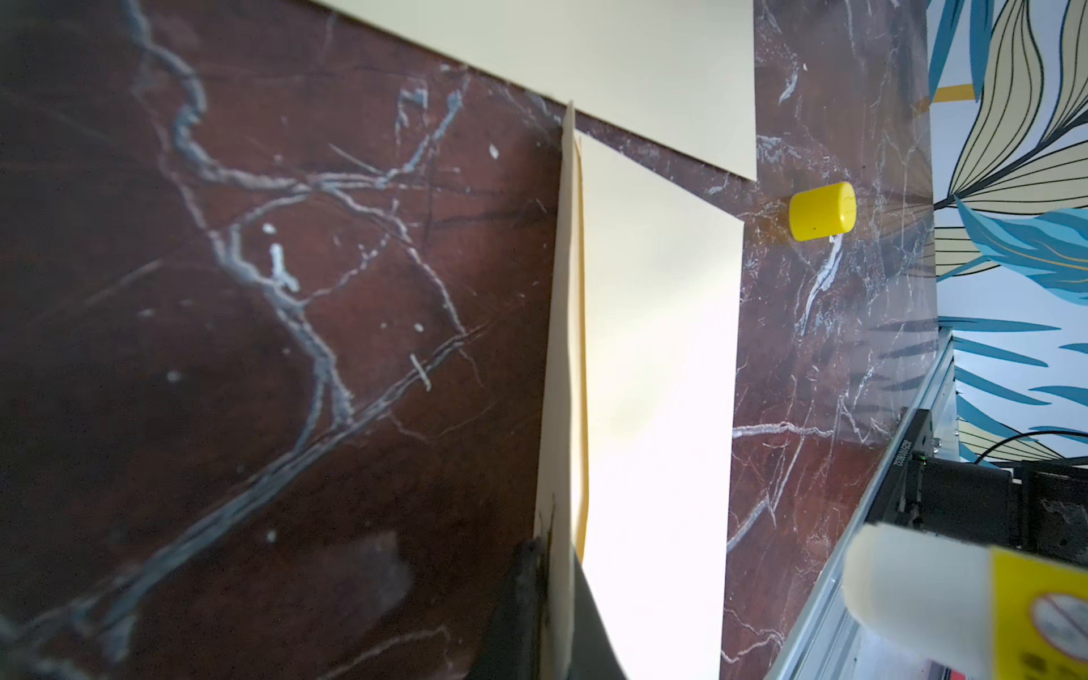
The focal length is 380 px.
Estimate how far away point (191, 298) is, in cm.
6.8
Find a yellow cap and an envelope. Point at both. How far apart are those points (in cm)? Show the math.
Yellow cap: at (821, 208), depth ≈ 20.5 cm
Envelope: at (636, 430), depth ≈ 13.7 cm
Gap across the image ≈ 15.1 cm
Depth gap = 20.5 - 13.7 = 6.8 cm
Total distance = √(gap across the image² + depth gap²) = √(15.1² + 6.8²) = 16.6 cm
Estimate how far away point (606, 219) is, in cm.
12.8
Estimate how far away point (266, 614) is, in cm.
7.5
